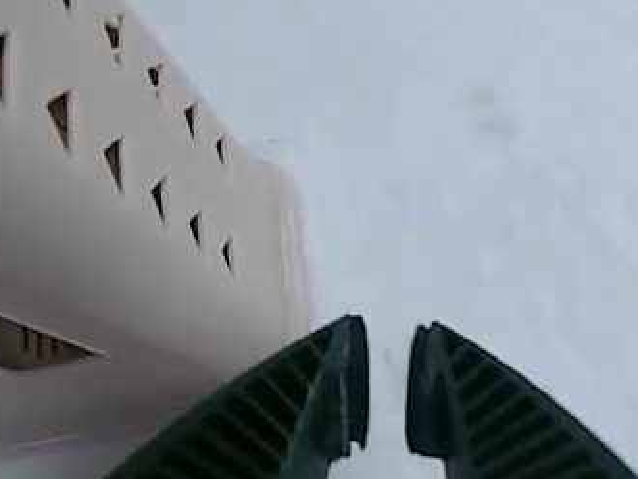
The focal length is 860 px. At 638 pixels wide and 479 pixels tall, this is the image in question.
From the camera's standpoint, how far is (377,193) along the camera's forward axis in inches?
10.18

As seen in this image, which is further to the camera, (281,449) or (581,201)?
(581,201)

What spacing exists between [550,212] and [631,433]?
6.3 centimetres

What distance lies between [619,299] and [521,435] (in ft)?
0.427

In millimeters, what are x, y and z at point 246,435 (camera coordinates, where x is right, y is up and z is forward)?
(-9, -24, 110)

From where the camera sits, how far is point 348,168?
0.872 ft

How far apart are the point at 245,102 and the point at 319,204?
0.049 metres

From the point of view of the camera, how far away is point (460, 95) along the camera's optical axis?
0.262 meters

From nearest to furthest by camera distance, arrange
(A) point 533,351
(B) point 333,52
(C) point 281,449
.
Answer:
1. (C) point 281,449
2. (A) point 533,351
3. (B) point 333,52

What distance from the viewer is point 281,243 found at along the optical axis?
10.43 inches

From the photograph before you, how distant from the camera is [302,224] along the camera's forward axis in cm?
26.3

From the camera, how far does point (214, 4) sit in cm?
31.3

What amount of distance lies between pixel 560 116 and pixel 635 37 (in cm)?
3.3

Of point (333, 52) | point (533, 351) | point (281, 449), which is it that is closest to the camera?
point (281, 449)

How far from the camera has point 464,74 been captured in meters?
0.265

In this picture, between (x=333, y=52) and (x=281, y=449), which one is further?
(x=333, y=52)

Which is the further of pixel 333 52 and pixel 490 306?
pixel 333 52

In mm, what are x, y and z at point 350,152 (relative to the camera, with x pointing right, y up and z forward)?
(10, 27, 268)

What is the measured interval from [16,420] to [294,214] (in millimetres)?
94

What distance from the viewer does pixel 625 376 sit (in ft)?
0.709

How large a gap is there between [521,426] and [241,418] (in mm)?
36

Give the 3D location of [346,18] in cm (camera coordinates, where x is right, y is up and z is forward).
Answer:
(0.9, 7.4, 29.0)

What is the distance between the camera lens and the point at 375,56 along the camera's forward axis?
10.99 inches
